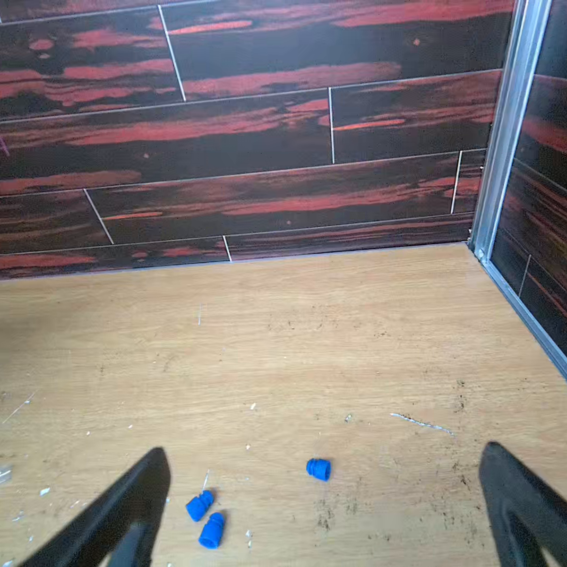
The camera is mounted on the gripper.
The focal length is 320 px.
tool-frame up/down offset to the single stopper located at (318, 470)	down 18.9 centimetres
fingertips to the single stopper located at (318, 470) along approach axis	12.7 centimetres
